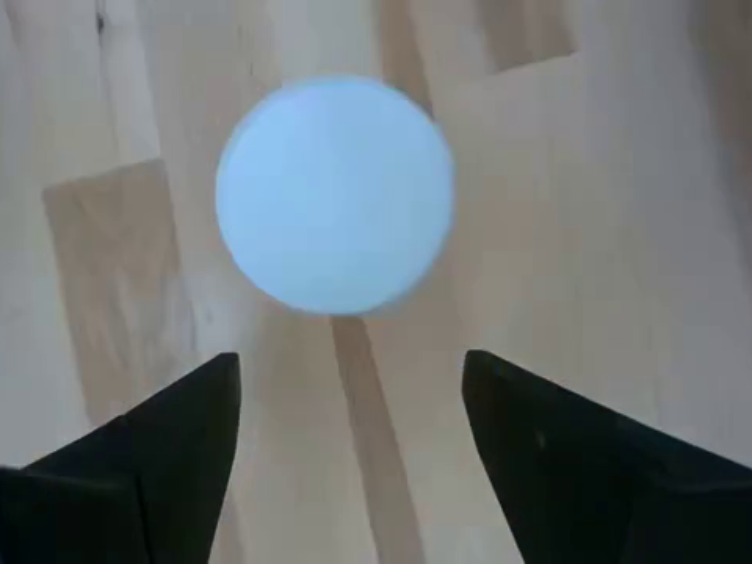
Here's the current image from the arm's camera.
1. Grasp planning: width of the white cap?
It measures about 0.048 m.
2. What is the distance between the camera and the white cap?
I'd say 0.105 m.
